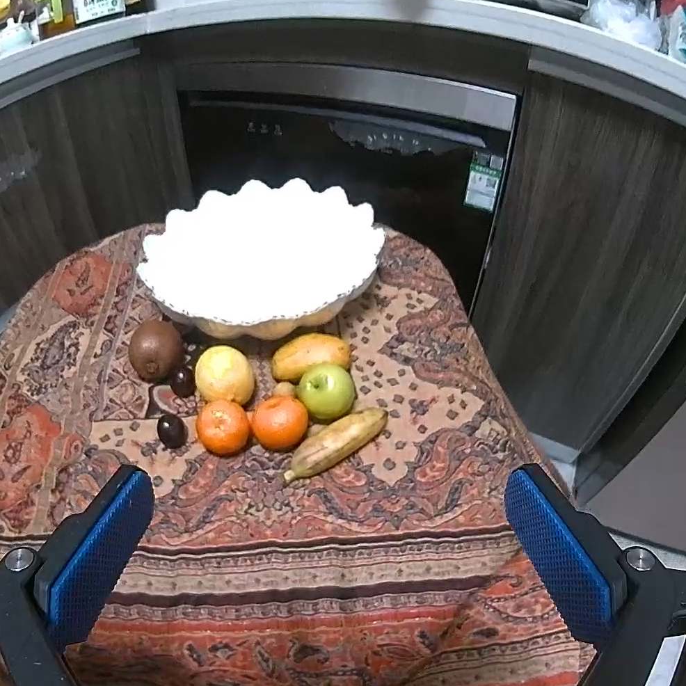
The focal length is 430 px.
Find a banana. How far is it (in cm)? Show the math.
Pixel: (355, 429)
Edges: (283, 473), (386, 413)
Apparent size = √((386 - 283)² + (473 - 413)²) = 119 px
Actual size ≈ 10.1 cm
Depth = focal length · actual size / apparent size = 430 · 10.1 / 119 = 36.5 cm
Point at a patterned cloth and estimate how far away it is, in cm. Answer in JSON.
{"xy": [366, 611], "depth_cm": 26.3}
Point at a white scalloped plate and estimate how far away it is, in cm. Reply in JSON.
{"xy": [266, 263], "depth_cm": 54.4}
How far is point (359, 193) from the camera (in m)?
0.656
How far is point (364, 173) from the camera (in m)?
0.628
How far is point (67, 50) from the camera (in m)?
0.455
